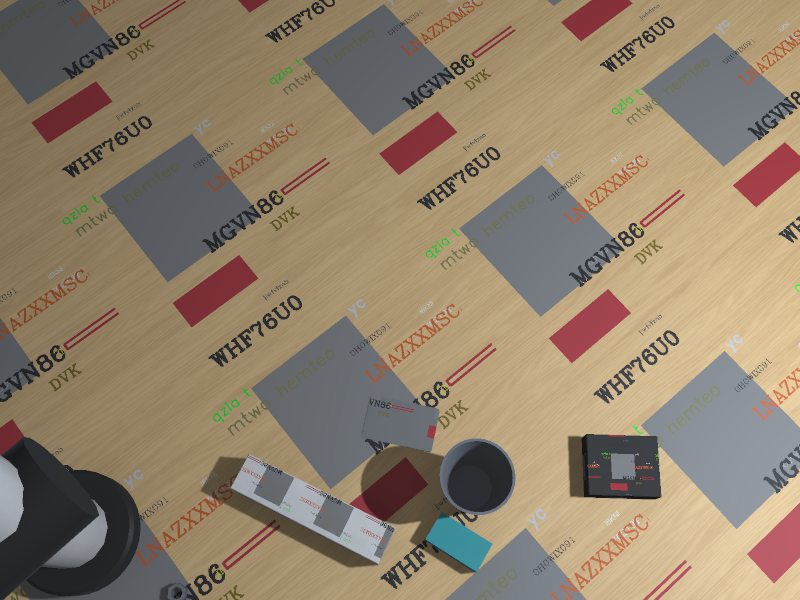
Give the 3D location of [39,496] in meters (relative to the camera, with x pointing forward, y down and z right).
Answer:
(0.773, 0.177, -0.325)

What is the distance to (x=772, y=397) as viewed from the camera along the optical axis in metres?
1.057

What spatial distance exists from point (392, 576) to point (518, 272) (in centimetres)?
40.8

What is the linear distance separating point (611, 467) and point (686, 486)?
101mm

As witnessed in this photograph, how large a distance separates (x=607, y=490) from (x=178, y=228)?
631mm

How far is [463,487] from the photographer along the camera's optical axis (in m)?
1.013

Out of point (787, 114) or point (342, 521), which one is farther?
point (787, 114)

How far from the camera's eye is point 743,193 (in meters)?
1.150

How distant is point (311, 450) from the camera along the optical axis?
1.029 meters

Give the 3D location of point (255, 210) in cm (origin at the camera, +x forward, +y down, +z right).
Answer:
(113.3, -11.8, -19.1)

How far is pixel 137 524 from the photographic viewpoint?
983 mm

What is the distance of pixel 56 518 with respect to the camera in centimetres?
78.1

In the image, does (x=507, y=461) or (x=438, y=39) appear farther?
(x=438, y=39)

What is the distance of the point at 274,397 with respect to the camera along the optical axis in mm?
1050

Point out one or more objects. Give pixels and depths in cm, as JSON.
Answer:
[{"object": "card", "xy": [401, 423], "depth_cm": 104.0}]

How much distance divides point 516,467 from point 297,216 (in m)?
0.428

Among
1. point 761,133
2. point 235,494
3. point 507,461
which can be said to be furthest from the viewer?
point 761,133

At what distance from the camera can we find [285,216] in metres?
1.131
